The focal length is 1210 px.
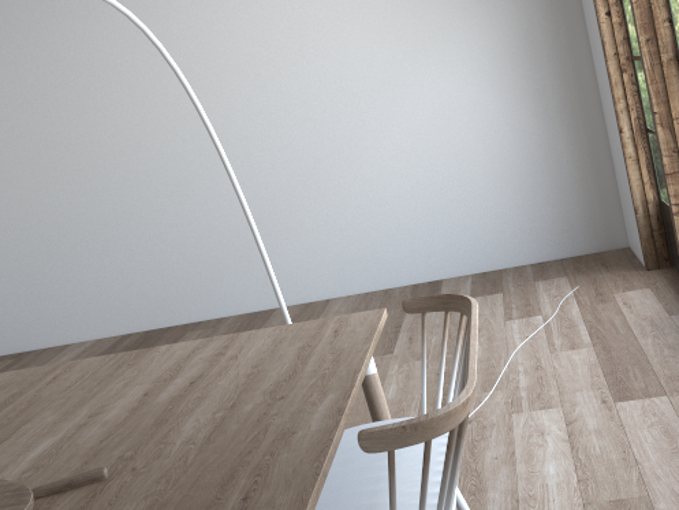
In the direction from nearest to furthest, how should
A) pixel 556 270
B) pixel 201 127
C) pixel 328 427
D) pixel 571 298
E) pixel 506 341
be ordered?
pixel 328 427 → pixel 506 341 → pixel 571 298 → pixel 556 270 → pixel 201 127

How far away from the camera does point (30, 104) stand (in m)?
8.89

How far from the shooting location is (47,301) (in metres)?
9.12

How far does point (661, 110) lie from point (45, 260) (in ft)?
16.5

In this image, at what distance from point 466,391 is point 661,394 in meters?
2.75

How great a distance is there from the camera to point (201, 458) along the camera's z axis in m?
2.64

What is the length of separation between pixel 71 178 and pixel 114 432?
620 cm

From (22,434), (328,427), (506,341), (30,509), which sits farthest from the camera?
(506,341)

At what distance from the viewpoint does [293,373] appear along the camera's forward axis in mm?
3279

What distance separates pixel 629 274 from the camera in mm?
7643

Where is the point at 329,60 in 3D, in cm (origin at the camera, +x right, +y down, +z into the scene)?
(-7, -138, 859)

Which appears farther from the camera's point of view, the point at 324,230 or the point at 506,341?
the point at 324,230

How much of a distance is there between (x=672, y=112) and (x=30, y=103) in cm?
498

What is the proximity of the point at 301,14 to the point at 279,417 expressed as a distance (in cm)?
608

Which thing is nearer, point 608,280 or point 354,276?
point 608,280

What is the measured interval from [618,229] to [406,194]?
1429 mm

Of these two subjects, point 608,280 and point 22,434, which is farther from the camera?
point 608,280

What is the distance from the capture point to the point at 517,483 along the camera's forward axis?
4.39 meters

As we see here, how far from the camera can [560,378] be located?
5.61 meters

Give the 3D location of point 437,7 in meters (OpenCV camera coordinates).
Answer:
(0.67, -1.71, 8.45)

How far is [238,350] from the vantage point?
3735 mm

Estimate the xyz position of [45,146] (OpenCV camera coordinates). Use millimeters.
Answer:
(-2217, -815, 8927)

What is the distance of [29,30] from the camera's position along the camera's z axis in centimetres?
880
